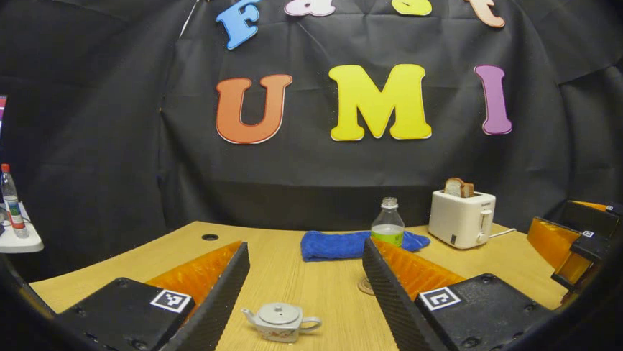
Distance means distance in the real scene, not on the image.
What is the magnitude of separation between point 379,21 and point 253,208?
0.973m

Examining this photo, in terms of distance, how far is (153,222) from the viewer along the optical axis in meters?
0.816

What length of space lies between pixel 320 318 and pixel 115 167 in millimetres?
900

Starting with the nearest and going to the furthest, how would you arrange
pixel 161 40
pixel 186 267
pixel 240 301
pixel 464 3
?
pixel 186 267 → pixel 240 301 → pixel 464 3 → pixel 161 40

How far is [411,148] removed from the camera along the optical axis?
70.1 cm

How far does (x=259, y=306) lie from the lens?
34.0cm

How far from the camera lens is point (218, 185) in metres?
0.827

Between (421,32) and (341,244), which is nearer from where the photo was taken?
(341,244)

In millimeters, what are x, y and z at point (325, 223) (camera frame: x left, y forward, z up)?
(-49, 772, -187)

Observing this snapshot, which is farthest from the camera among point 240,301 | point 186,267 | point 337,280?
point 337,280

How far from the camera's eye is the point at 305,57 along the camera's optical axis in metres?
0.776

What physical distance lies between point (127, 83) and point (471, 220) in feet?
4.294

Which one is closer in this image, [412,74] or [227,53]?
[412,74]

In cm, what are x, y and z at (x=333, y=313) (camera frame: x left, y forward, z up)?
(-3.9, 32.8, -27.1)

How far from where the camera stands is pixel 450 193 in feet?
1.934

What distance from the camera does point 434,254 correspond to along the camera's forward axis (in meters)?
0.514

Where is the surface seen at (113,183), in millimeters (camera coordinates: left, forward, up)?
(769, 655, -70)

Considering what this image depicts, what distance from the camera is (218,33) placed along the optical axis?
0.845 m

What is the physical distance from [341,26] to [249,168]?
0.738 meters

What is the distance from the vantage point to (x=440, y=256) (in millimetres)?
496

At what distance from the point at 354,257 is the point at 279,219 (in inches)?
13.19

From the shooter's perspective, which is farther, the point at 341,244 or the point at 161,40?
the point at 161,40

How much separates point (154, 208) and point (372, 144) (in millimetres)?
932
